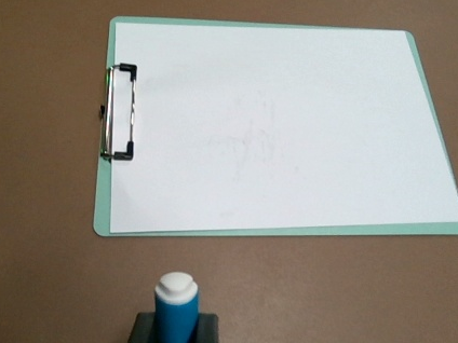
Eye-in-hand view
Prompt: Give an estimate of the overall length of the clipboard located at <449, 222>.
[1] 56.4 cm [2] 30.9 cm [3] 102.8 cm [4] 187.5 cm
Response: 2

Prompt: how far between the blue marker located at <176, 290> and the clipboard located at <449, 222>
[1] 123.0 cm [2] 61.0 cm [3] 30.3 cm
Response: 3

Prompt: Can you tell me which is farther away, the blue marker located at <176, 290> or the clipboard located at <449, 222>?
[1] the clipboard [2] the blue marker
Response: 1

